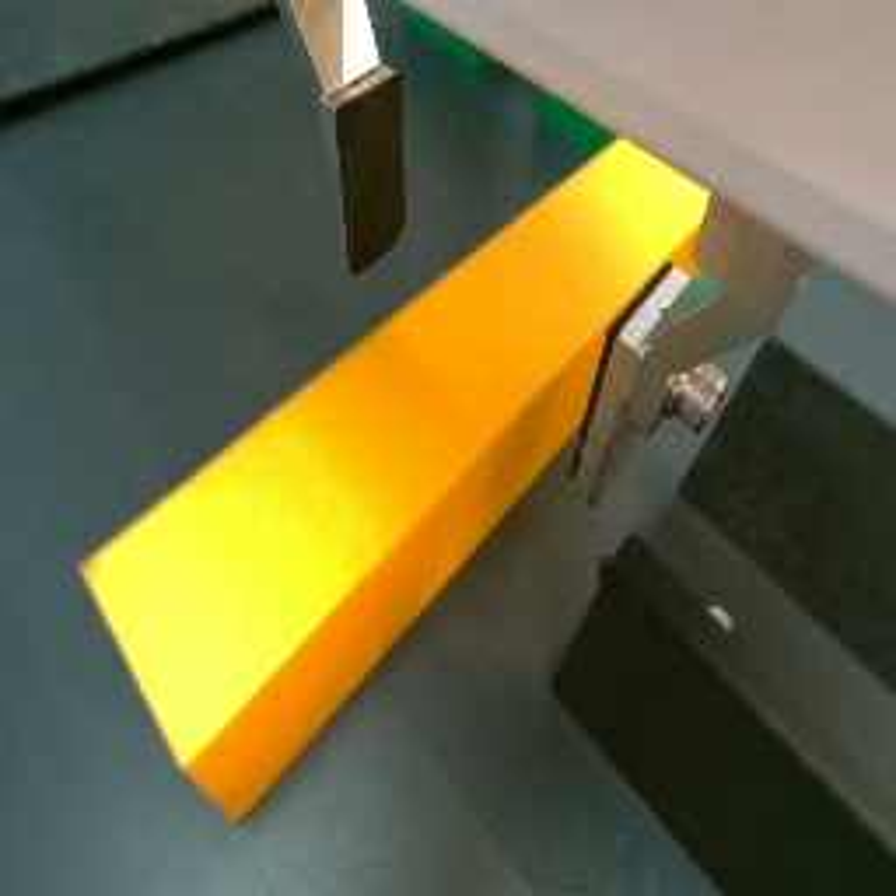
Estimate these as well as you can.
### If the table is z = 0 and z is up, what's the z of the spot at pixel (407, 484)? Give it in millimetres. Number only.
37

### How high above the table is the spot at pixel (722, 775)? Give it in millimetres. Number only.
31

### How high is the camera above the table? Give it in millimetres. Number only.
131

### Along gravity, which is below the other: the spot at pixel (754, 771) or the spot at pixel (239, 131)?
spot at pixel (239, 131)

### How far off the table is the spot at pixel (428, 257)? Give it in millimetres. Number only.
0

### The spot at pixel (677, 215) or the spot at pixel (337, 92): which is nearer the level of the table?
spot at pixel (677, 215)

